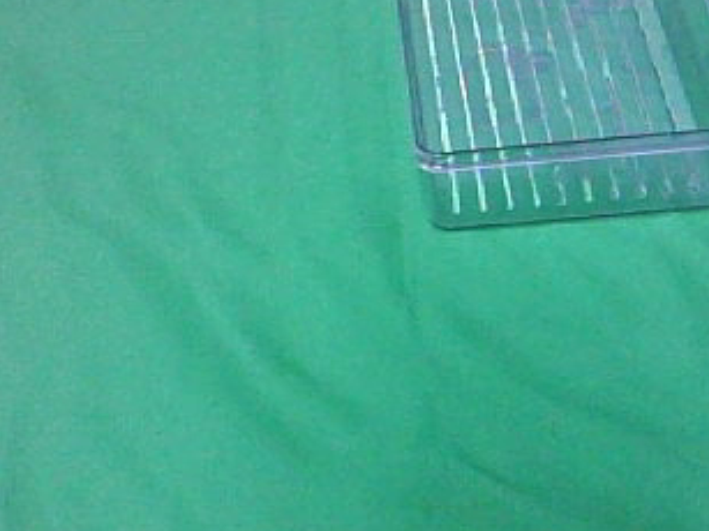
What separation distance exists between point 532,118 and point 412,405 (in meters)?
0.153

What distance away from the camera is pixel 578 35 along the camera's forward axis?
52.7 centimetres

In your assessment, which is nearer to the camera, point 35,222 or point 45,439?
point 45,439

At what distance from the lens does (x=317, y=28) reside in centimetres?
54.1

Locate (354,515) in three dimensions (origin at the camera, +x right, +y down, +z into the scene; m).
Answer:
(0.000, 0.085, 0.388)

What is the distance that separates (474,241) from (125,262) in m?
0.140

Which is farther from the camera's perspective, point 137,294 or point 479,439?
point 137,294

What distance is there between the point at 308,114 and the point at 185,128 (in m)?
0.054

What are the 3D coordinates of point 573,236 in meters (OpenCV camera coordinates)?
(0.088, -0.012, 0.455)

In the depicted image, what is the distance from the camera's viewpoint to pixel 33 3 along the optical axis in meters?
0.563

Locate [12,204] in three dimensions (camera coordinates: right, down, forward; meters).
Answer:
(-0.143, -0.026, 0.483)

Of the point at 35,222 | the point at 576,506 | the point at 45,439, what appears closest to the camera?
the point at 576,506

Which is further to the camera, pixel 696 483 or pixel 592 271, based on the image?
pixel 592 271

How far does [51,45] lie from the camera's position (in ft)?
1.783

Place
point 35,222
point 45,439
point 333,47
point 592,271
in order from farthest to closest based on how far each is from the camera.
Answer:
point 333,47 → point 35,222 → point 592,271 → point 45,439

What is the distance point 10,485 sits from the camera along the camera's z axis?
403 millimetres

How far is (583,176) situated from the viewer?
17.74 inches

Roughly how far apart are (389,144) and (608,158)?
0.101 m

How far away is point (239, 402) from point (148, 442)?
34 millimetres

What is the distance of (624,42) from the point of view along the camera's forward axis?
52.2 centimetres

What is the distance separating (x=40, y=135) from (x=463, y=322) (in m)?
0.210

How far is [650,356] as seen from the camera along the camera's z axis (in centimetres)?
41.8

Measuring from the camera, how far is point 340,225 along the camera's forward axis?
466mm
